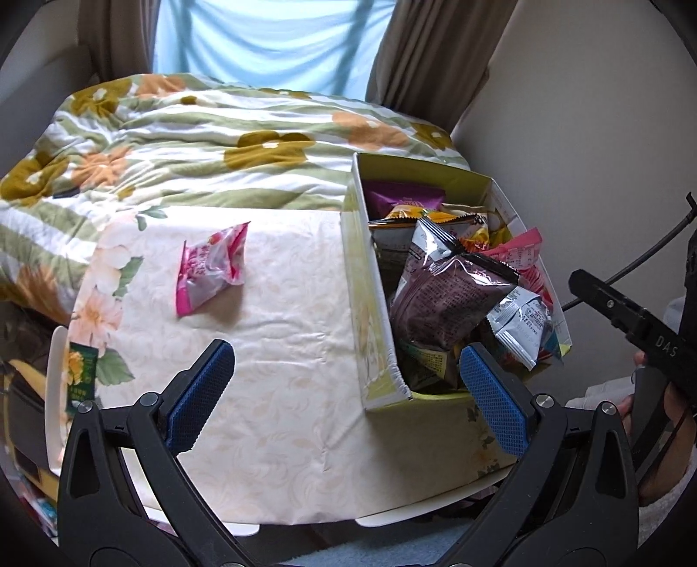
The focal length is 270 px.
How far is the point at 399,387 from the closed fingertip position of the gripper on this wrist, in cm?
8.5

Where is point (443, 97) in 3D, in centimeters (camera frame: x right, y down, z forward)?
(52.5, -92.7, 119.1)

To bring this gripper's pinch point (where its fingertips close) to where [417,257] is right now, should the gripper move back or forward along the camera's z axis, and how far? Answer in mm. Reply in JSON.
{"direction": "forward", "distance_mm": 93}

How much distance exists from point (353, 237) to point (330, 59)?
4.422 ft

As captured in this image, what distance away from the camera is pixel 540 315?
0.195 m

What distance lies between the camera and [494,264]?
18.1cm

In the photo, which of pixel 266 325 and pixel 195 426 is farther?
pixel 266 325

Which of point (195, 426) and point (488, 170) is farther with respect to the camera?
point (488, 170)

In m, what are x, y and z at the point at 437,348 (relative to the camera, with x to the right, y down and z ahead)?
(0.068, 0.063, 0.191)

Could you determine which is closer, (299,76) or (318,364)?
(318,364)

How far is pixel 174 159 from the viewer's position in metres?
0.647

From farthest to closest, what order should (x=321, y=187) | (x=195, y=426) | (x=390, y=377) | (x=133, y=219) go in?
(x=321, y=187) > (x=133, y=219) > (x=390, y=377) > (x=195, y=426)

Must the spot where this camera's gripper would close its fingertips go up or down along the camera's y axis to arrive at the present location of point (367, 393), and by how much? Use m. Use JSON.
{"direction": "down", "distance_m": 0.097}

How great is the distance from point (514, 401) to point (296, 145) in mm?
862

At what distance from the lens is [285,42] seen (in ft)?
3.301

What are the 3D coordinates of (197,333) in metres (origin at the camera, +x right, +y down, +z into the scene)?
(-0.177, 0.079, 0.274)

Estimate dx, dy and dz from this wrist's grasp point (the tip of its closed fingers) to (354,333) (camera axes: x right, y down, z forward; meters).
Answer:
(0.009, 0.045, 0.187)

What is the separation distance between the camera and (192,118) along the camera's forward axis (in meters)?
0.719

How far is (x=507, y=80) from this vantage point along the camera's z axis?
86.1cm

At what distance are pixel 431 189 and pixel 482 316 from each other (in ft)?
0.834

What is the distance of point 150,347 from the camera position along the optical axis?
0.244 m

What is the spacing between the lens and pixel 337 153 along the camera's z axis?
32.50 inches

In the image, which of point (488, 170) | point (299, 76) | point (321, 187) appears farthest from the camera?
point (299, 76)

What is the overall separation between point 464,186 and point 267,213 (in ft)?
1.065

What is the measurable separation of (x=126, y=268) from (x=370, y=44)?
4.866 ft

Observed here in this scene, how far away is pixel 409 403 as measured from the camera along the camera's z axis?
19.9cm

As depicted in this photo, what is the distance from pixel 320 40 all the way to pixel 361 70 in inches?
11.63
